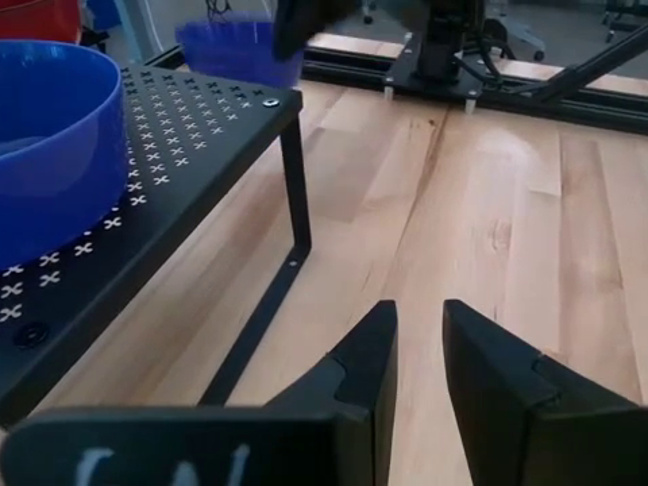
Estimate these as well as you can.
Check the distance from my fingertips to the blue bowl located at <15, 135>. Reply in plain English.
Straight-line range from the fingertips to the blue bowl located at <15, 135>: 0.226 m.
